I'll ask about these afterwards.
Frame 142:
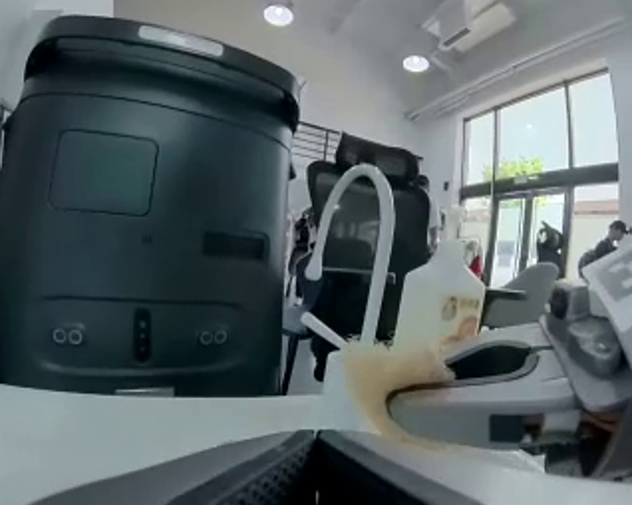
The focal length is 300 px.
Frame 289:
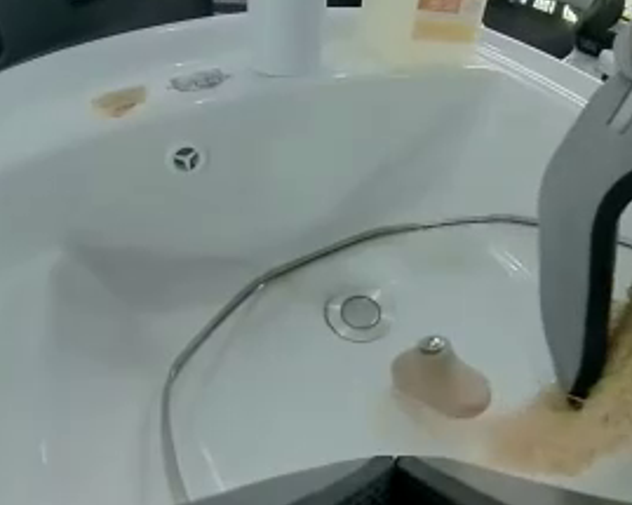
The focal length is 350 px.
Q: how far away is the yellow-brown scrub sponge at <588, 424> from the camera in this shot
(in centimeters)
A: The range from the camera to the yellow-brown scrub sponge at <588, 424> is 8 centimeters.
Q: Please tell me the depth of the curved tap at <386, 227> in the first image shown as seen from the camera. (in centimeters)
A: The curved tap at <386, 227> in the first image shown appears at a camera distance of 33 centimeters.
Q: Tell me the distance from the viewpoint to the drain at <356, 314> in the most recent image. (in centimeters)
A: The drain at <356, 314> in the most recent image has a depth from the camera of 30 centimeters.
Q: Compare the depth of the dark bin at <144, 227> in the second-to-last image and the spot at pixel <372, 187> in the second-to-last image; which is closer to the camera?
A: When the dark bin at <144, 227> in the second-to-last image and the spot at pixel <372, 187> in the second-to-last image are compared by distance to the camera, the closer is the dark bin at <144, 227> in the second-to-last image.
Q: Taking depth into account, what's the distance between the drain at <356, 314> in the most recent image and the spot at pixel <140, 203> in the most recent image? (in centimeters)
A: The 3D distance between the drain at <356, 314> in the most recent image and the spot at pixel <140, 203> in the most recent image comes to 19 centimeters.
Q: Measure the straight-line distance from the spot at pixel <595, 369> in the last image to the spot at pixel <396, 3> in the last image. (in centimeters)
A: The real-world distance between the spot at pixel <595, 369> in the last image and the spot at pixel <396, 3> in the last image is approximately 29 centimeters.
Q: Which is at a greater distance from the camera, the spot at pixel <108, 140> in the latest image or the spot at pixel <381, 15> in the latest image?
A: Comparing how far the spot at pixel <108, 140> in the latest image and the spot at pixel <381, 15> in the latest image are from the camera, the farther is the spot at pixel <381, 15> in the latest image.
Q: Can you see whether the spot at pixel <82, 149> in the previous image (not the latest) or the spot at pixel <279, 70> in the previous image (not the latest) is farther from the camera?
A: Of the two, the spot at pixel <82, 149> in the previous image (not the latest) and the spot at pixel <279, 70> in the previous image (not the latest), the farther is the spot at pixel <279, 70> in the previous image (not the latest).
